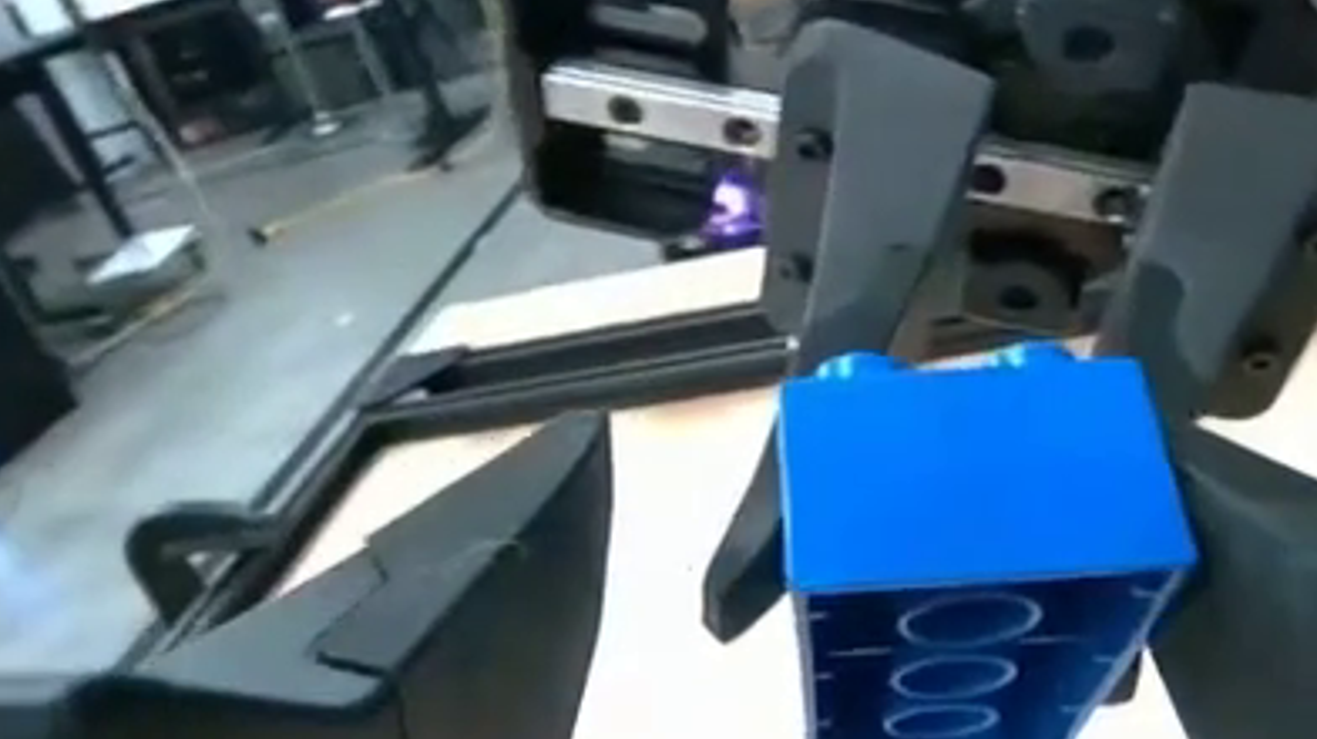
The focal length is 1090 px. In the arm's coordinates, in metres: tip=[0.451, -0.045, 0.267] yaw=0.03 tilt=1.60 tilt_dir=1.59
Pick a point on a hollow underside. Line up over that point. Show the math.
Hollow underside: at (932, 663)
Going straight down, the gripper lands at: (922, 722)
Offset right in the image ≈ 0.004 m
Offset up in the image ≈ -0.014 m (as if seen from straight overhead; perspective puts the point's pixel above the landing spot)
Image right, in the arm's axes = (cos(yaw), sin(yaw)) = (cos(0.03), sin(0.03)) = (1.000, 0.030)
Image up, in the arm's axes = (-sin(yaw), cos(yaw)) = (-0.030, 1.000)
Move = offset right × image right + offset up × image up = 0.004 × (1.000, 0.030) + (-0.014) × (-0.030, 1.000) = (0.004, -0.014) m
Goal = tip + move = (0.451, -0.045) + (0.004, -0.014) = (0.455, -0.059) m
Length of the move = √(0.004² + (-0.014)²) = 0.015 m
Already lined up (within 0.02 m)? 0.015 < 0.02, so yes
